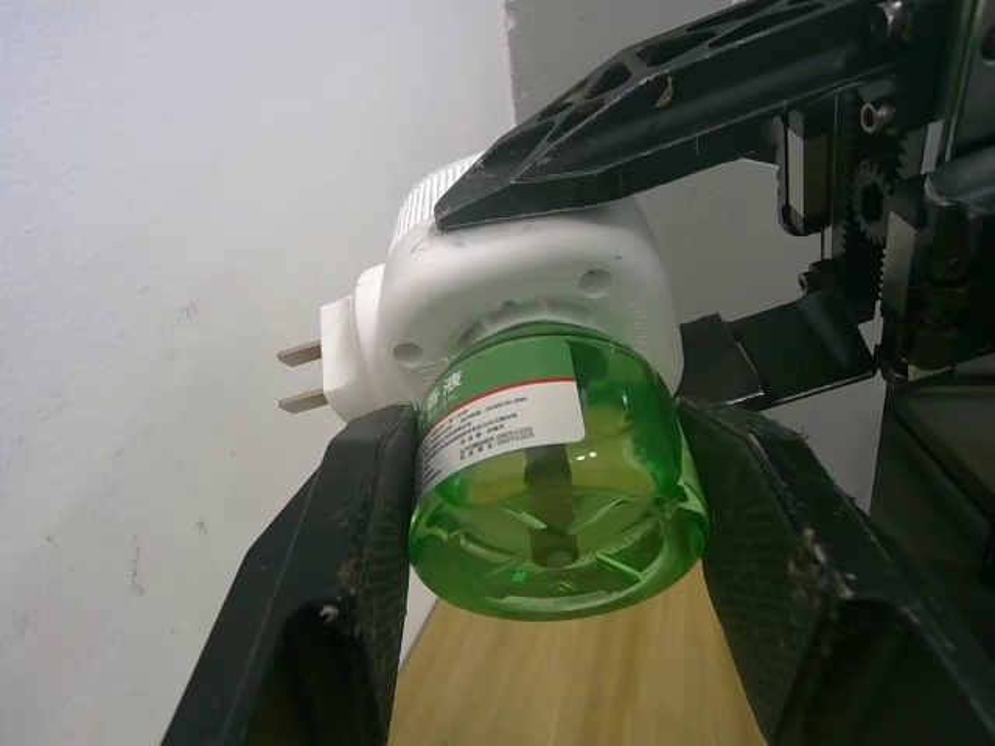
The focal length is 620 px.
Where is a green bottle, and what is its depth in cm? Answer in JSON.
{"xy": [562, 508], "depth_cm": 8.0}
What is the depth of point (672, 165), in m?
0.089
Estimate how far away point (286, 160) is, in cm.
27.1
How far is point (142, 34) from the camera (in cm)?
20.2
